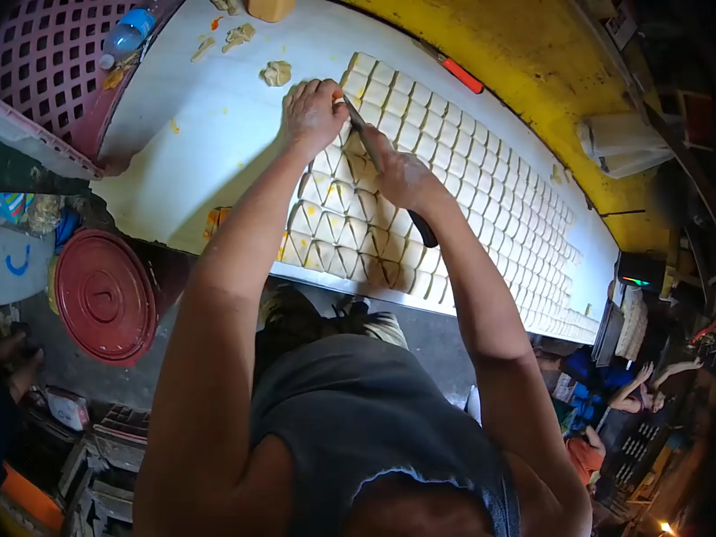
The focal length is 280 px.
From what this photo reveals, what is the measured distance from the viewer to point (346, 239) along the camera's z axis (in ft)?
1.524

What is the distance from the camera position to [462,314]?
34.4 centimetres

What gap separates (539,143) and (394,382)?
79.6 centimetres

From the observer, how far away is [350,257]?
1.552 ft

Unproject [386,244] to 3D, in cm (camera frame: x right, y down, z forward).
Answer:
(5.2, -4.4, 49.4)

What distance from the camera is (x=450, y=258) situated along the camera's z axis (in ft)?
1.111

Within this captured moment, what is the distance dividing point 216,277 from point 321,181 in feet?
0.822

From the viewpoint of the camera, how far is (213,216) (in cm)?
37.1

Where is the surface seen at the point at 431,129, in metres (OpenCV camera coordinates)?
(0.151, -0.280, 0.490)

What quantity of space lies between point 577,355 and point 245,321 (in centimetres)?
208.4

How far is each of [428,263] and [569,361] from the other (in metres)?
1.693

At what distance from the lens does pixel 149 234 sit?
0.347 meters

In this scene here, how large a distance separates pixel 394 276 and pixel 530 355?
0.937ft

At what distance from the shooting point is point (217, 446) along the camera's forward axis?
5.90 inches

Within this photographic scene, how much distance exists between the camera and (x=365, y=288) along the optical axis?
50.8 cm

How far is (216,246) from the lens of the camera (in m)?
0.268

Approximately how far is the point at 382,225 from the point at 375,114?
20.5 cm

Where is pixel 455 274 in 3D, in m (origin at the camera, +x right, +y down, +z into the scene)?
(0.125, 0.007, 0.338)
